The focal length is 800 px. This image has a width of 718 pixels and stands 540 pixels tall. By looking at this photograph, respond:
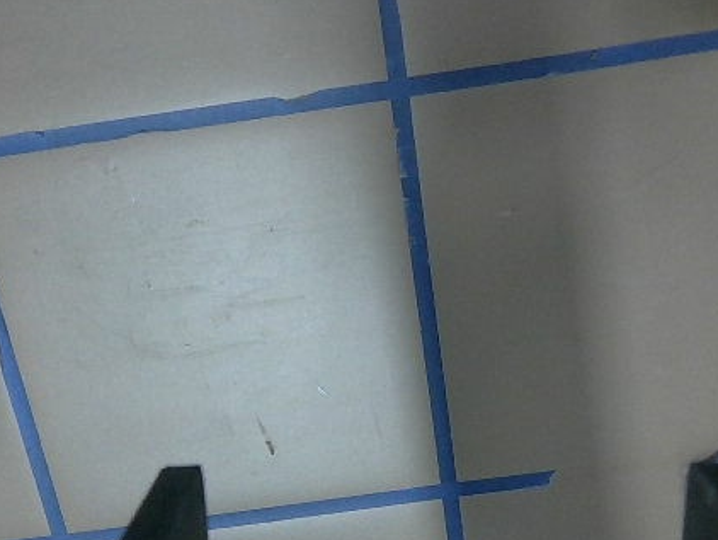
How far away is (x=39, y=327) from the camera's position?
0.456 m

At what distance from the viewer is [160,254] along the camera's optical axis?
1.453 feet

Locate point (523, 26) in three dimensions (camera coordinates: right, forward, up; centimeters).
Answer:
(8.4, 40.5, 12.4)

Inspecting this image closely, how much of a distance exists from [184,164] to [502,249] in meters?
0.178

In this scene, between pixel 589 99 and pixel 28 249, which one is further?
pixel 28 249

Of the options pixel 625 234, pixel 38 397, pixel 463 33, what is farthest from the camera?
pixel 38 397

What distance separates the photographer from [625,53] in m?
0.407

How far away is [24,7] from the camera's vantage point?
40.8cm

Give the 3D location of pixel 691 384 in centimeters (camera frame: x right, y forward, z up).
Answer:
(19.4, 45.7, -6.7)

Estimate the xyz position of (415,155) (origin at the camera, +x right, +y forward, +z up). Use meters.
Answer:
(0.030, 0.425, 0.061)

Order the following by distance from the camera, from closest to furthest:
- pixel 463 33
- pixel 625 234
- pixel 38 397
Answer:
pixel 463 33 < pixel 625 234 < pixel 38 397

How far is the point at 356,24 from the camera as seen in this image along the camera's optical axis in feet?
1.336

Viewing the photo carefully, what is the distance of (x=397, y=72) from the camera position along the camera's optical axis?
16.26 inches

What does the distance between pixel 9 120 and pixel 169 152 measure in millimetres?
84

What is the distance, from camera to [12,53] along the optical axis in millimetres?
415

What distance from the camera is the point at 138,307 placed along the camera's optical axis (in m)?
0.452

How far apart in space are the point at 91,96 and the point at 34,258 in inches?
3.77

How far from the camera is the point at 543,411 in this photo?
46.4cm

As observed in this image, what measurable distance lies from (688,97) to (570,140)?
0.210 ft

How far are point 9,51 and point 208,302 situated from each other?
0.164 metres

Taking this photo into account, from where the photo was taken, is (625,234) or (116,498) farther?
(116,498)

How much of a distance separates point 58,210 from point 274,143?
0.123 meters

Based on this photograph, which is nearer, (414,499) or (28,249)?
(28,249)
